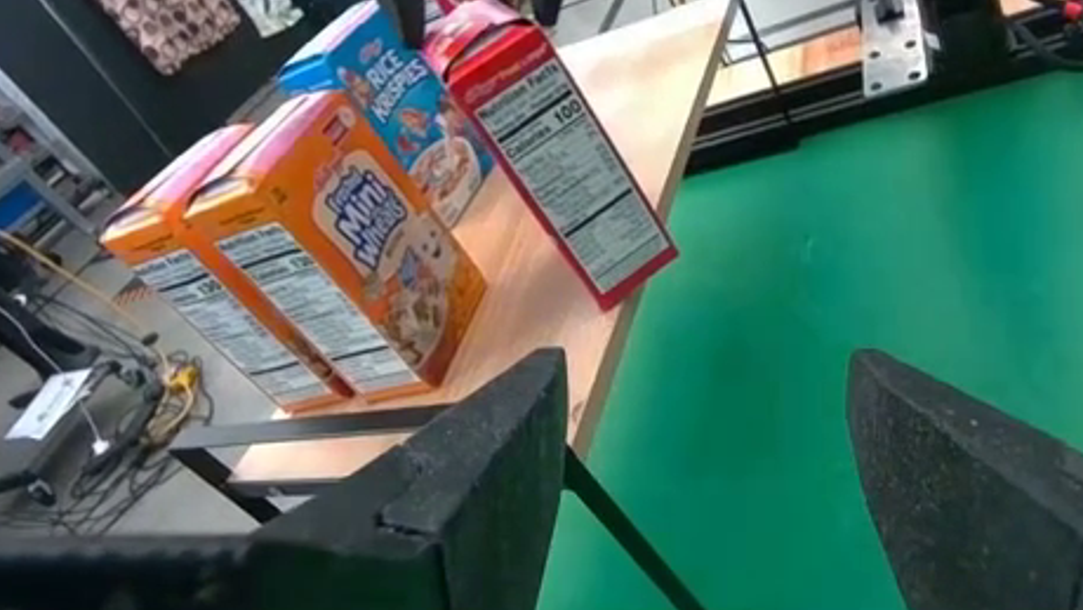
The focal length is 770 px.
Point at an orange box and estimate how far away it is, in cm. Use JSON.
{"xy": [311, 208], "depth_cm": 29.8}
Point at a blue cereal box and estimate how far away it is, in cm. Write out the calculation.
Location: (359, 62)
Edges: (318, 35), (475, 191)
Span in the image = sqrt((475 - 318)**2 + (191 - 35)**2) = 221 px
Physical span ~ 12.6 cm
Distance from the camera = focal length * physical span / span in the image = 770 * 12.6 / 221 = 43.9 cm
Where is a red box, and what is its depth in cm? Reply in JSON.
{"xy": [488, 52], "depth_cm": 27.2}
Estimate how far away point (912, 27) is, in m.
0.653
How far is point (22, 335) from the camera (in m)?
2.698
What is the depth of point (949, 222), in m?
0.493
